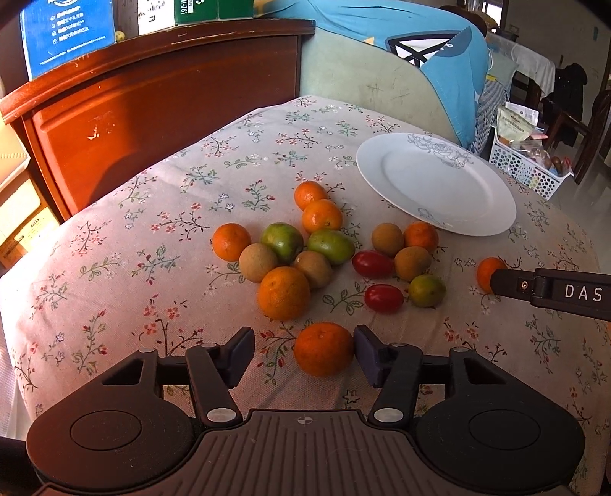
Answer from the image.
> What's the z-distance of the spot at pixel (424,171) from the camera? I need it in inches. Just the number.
12.4
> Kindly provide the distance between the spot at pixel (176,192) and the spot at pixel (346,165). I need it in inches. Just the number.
7.6
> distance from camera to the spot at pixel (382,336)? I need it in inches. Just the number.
7.1
